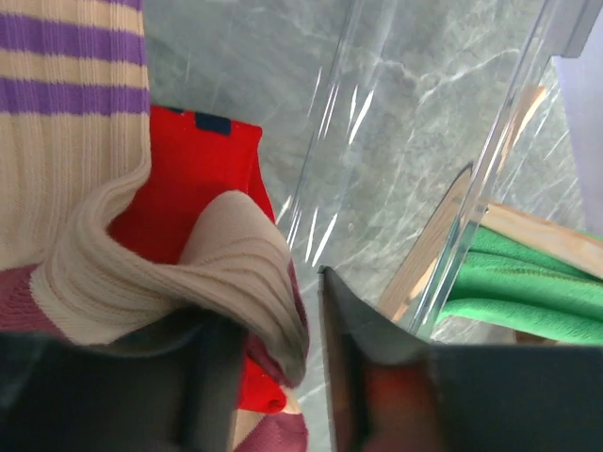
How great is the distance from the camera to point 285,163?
23.1 centimetres

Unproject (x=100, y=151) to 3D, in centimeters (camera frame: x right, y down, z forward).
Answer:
(-8.4, -3.3, 15.4)

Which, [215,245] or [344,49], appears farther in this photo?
[344,49]

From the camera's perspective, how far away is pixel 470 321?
1.792ft

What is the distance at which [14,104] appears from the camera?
0.449 ft

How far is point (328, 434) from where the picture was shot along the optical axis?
0.409 m

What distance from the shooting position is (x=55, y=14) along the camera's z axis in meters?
0.133

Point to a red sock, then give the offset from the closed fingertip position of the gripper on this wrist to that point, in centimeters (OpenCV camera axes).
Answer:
(198, 179), offset (-4.0, -4.0, 1.7)

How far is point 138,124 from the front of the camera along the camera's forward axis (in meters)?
0.156

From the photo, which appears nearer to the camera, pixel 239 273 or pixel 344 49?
pixel 239 273

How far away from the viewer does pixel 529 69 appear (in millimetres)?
195

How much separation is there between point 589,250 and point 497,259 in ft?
0.209

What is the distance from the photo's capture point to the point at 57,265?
0.367 feet

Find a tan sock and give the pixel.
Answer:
(85, 188)

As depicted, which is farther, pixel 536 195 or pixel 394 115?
pixel 536 195

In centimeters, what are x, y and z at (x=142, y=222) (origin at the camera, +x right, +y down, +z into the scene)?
(-6.7, -0.2, 15.8)

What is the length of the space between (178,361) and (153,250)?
104mm

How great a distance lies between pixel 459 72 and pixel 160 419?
1.080ft

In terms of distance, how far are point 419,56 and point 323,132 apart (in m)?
0.100
